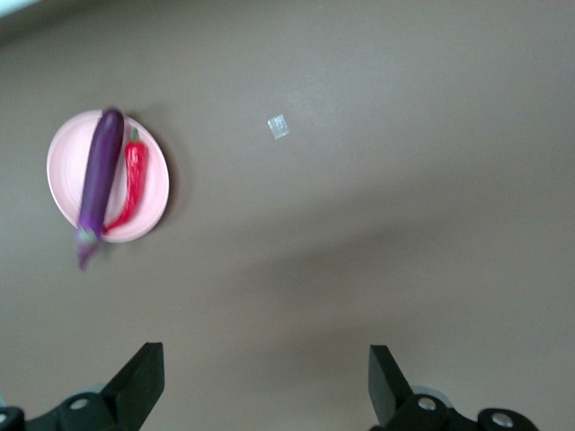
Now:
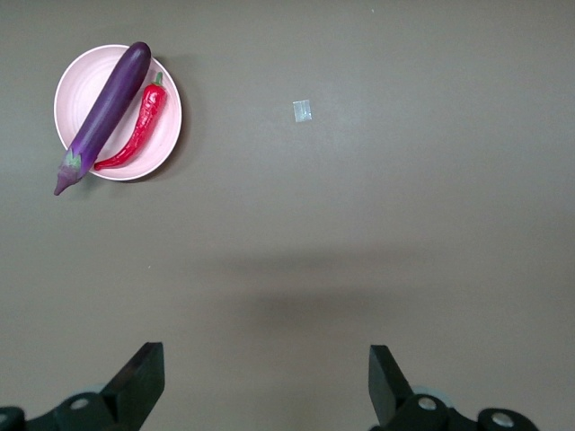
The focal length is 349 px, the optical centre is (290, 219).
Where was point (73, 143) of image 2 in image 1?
[79, 218]
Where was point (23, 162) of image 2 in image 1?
[41, 242]
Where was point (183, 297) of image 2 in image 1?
[218, 326]
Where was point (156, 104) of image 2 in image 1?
[140, 159]
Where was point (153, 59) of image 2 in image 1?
[125, 119]
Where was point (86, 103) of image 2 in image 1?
[78, 175]
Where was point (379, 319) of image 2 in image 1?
[404, 302]
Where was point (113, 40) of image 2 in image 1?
[83, 108]
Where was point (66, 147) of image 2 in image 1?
[75, 224]
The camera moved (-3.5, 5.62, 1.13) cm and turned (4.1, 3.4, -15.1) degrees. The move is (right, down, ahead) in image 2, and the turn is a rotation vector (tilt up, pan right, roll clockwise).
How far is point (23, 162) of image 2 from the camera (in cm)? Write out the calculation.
Match in image 1: (41, 242)
Lens distortion: small
Corrected for the turn = (41, 242) rotated by (-4.1, -3.4, 15.1) degrees = (8, 197)
Shift in y = 197 - 162 = 35 px
Pixels from centre = 197 - 219 = -22 px
Depth = (focal length × move down - pixels from centre × move ahead) / shift = (349 × 5.62 - (-22) × 1.13) / 35 = (1961.38 - (-24.86)) / 35 = 1986.24 / 35 = 56.7 cm
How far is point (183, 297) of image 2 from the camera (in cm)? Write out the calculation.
Match in image 1: (218, 326)
Lens distortion: small
Corrected for the turn = (218, 326) rotated by (-4.1, -3.4, 15.1) degrees = (164, 329)
Shift in y = 329 - 297 = 32 px
Pixels from centre = 329 - 219 = 110 px
Depth = (focal length × move down - pixels from centre × move ahead) / shift = (349 × 5.62 - 110 × 1.13) / 32 = (1961.38 - 124.3) / 32 = 1837.08 / 32 = 57.4 cm
